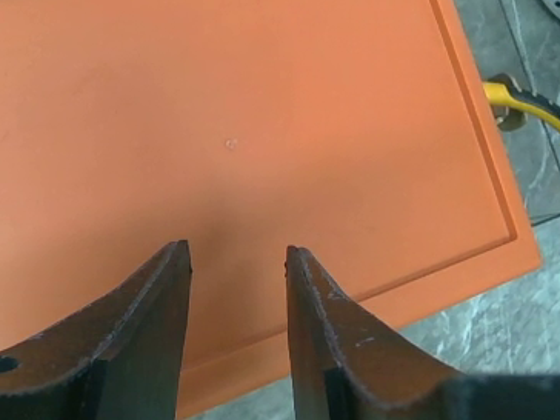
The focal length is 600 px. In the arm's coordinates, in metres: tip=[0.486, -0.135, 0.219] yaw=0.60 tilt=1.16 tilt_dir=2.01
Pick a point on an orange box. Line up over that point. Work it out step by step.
Orange box: at (173, 120)
Going straight down, the gripper lands at: (188, 277)
Offset right in the image ≈ -0.008 m
Offset up in the image ≈ 0.053 m
Image right, in the arm's axes = (cos(yaw), sin(yaw)) = (cos(0.60), sin(0.60)) = (0.825, 0.565)
Image up, in the arm's axes = (-sin(yaw), cos(yaw)) = (-0.565, 0.825)
Move = offset right · image right + offset up · image up = -0.008 · (0.825, 0.565) + 0.053 · (-0.565, 0.825) = (-0.037, 0.039) m
Goal = tip + move = (0.486, -0.135) + (-0.037, 0.039) = (0.449, -0.096) m
Length of the move = √((-0.037)² + 0.039²) = 0.054 m
Lined up before the move (within 0.02 m)? 0.054 ≥ 0.02, so no
